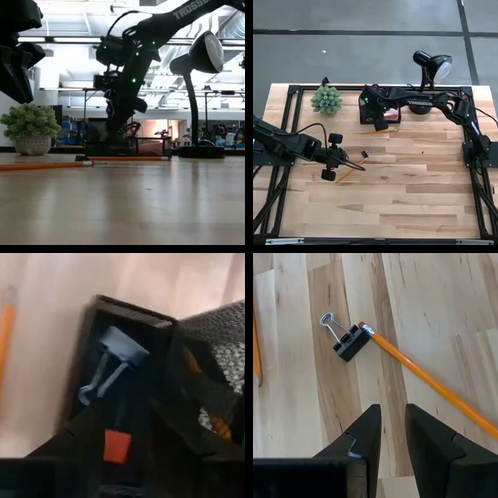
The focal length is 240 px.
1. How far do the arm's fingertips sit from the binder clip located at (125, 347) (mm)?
About 64 mm.
